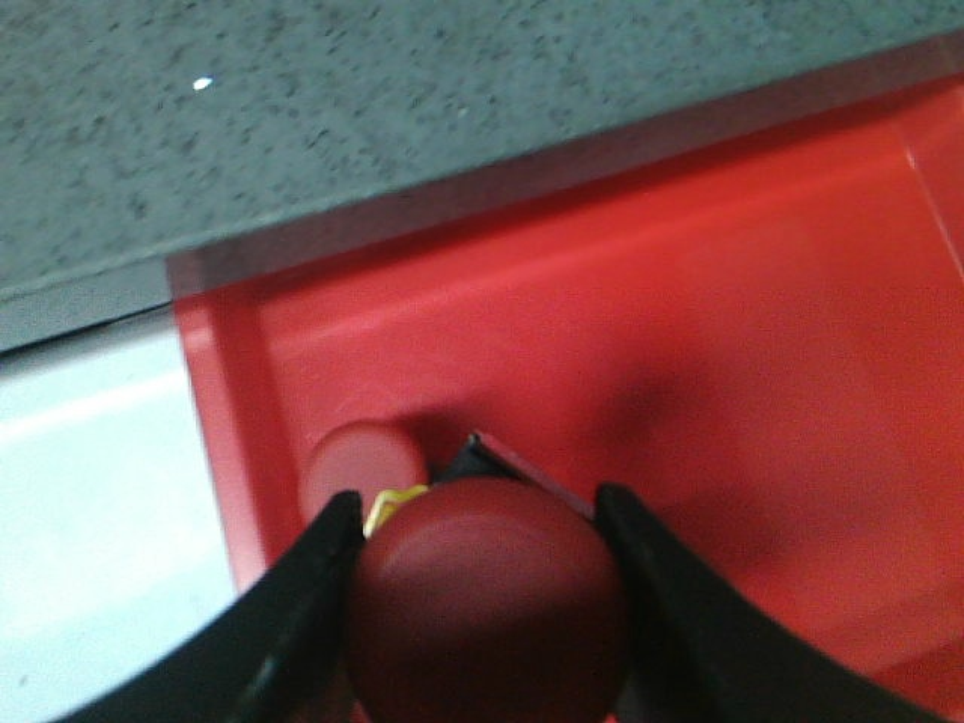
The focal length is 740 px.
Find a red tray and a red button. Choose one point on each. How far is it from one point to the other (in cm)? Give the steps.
Red tray: at (723, 348), depth ≈ 30.2 cm
Red button: at (485, 595), depth ≈ 8.7 cm
Offset across the image ≈ 10.3 cm
Depth offset = 30.2 - 8.7 = 21.5 cm
Total distance = sqrt(offset across the image^2 + depth offset^2) = sqrt(10.3^2 + 21.5^2) = 23.8 cm
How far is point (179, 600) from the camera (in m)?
0.29
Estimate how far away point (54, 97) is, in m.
0.23
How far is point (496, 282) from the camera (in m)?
0.31
